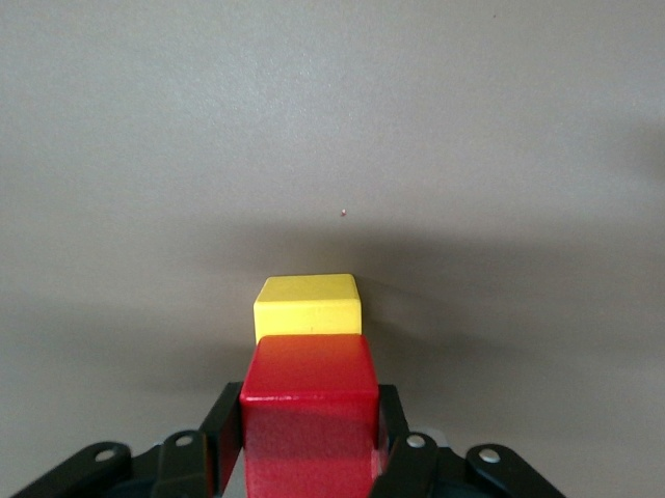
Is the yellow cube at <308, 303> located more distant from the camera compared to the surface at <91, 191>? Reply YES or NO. NO
